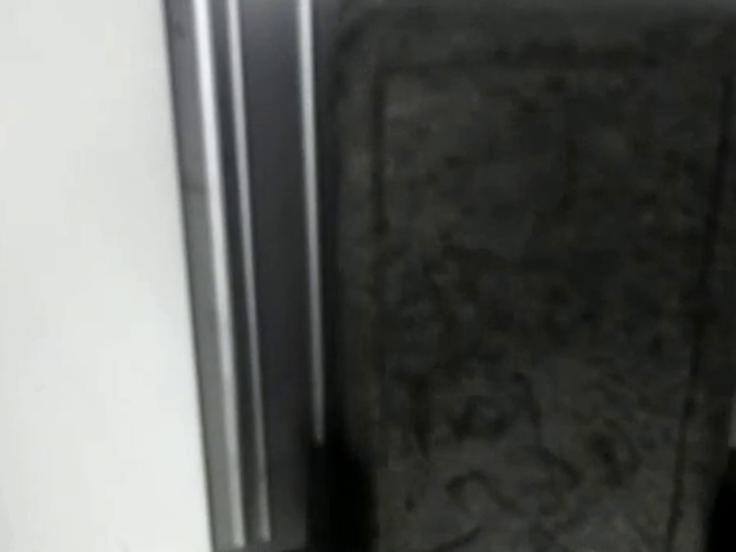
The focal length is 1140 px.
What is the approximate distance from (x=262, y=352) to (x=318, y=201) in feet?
0.067

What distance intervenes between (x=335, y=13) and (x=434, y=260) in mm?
34

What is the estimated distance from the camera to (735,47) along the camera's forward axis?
126mm

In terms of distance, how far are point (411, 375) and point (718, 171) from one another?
0.135ft

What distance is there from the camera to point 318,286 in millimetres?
147

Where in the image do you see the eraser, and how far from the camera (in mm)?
(560, 216), 131 mm

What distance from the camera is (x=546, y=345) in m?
0.136

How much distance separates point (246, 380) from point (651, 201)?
53 millimetres

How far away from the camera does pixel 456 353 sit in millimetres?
136

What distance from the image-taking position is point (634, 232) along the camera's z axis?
13.2 cm

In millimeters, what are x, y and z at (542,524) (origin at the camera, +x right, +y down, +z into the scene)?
(22, 32, 144)

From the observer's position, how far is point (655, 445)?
14.1 centimetres

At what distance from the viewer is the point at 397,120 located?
0.416 ft

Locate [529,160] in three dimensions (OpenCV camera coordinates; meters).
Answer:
(0.018, -0.012, 0.129)

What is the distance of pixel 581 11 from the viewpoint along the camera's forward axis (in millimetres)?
126
